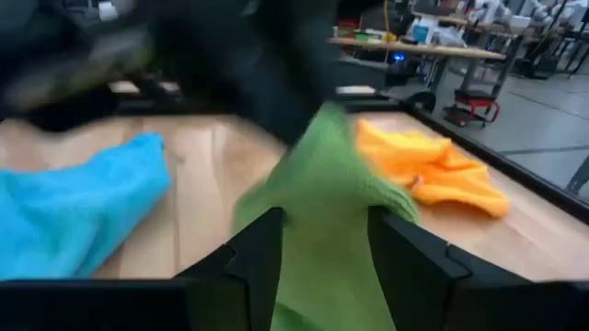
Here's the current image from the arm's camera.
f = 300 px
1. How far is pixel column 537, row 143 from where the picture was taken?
295.1 centimeters.
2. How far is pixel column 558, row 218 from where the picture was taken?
38.7 centimeters.
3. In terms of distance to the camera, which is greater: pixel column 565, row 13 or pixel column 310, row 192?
Pixel column 565, row 13.
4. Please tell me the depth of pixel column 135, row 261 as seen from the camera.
25.0 centimeters.
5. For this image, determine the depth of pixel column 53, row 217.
24.0 centimeters.
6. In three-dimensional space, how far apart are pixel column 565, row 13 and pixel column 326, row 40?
532.8 centimeters.
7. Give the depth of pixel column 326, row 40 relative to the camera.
10.8 centimeters.
